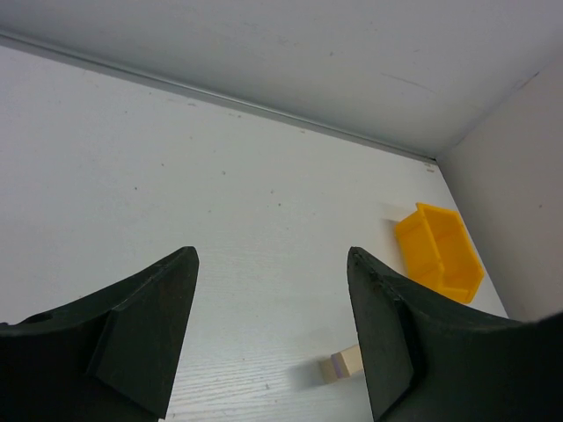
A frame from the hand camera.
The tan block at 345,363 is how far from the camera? 40.1 centimeters.
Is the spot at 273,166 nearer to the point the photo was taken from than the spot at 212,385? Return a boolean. False
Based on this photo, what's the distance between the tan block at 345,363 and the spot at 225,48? 50.8 centimeters.
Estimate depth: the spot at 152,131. 51.1 centimeters.
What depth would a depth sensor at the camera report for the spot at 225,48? 56.6 centimeters.
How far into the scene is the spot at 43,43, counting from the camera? 50.1 centimeters.
